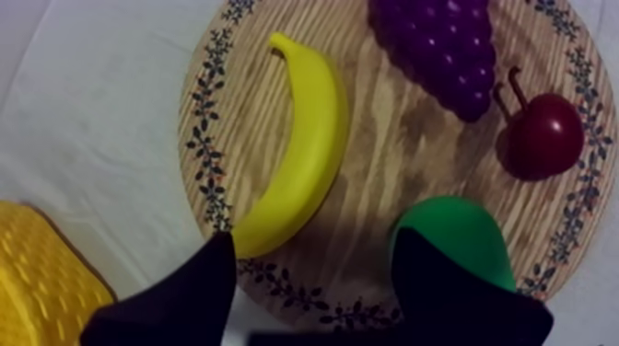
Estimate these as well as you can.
**How much more distant from the viewpoint is the banana near (x=299, y=156) than the green pear near (x=460, y=235)?**
47 millimetres

**Camera-to-pixel (x=410, y=40) range?**
206 millimetres

**Find which of pixel (x=58, y=175) and pixel (x=321, y=259) lies farther from the camera.**
Pixel (x=58, y=175)

